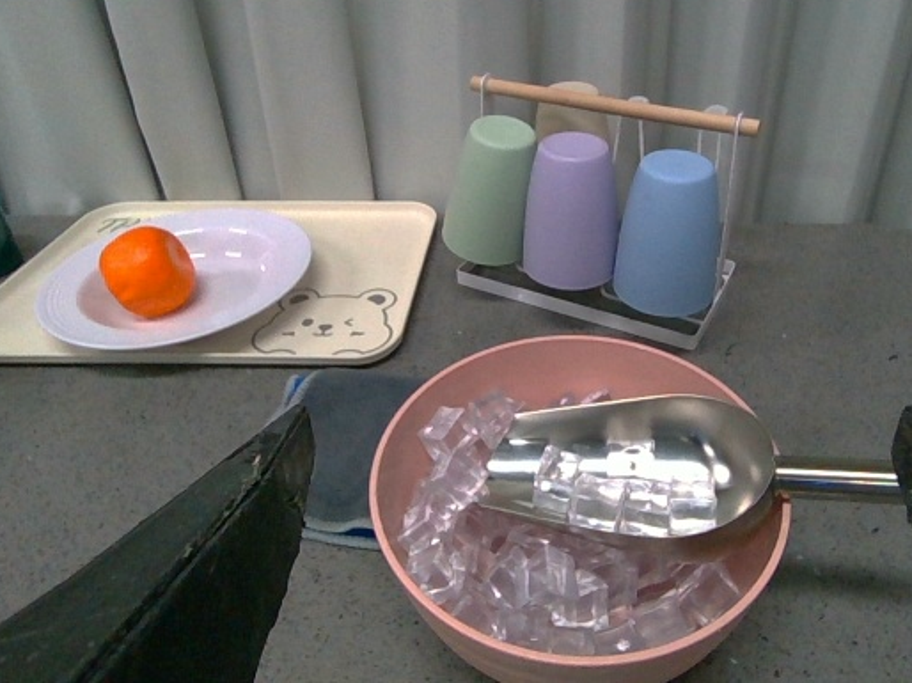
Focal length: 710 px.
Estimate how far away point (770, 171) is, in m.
0.77
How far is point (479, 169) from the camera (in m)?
0.56
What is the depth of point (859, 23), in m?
0.68
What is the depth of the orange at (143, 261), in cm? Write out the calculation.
Real span: about 7.7 cm
Edge pixels: (128, 230), (169, 313)
Apparent span = sqrt((169 - 128)^2 + (313 - 230)^2) = 93 px
Distance = focal length * real span / apparent span = 710 * 7.7 / 93 = 58.8 cm
